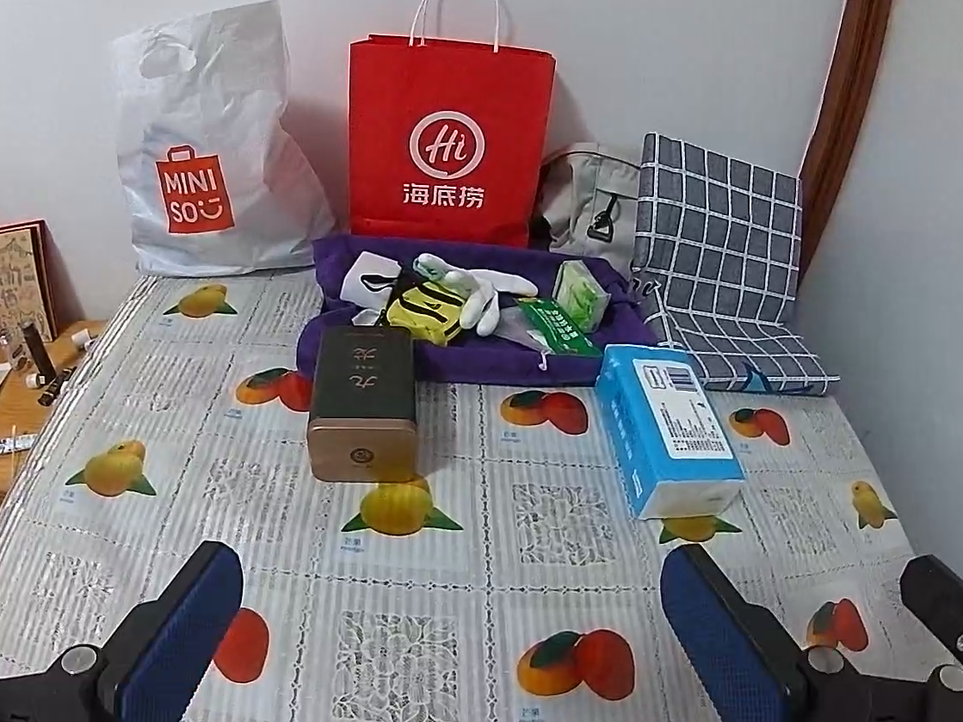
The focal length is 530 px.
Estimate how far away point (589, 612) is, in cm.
34.7
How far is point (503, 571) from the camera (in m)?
0.363
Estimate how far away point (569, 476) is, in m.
0.438
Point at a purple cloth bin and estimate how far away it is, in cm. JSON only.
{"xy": [472, 359], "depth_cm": 48.3}
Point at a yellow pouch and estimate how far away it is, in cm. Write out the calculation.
Position in the image: (429, 309)
Opposite edges: (397, 297), (459, 325)
Apparent span = √((459 - 397)² + (325 - 297)²) = 68 px
Real span ≈ 6.8 cm
Distance = focal length × real span / apparent span = 530 × 6.8 / 68 = 53.0 cm
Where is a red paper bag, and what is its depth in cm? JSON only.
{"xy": [448, 122], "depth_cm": 53.6}
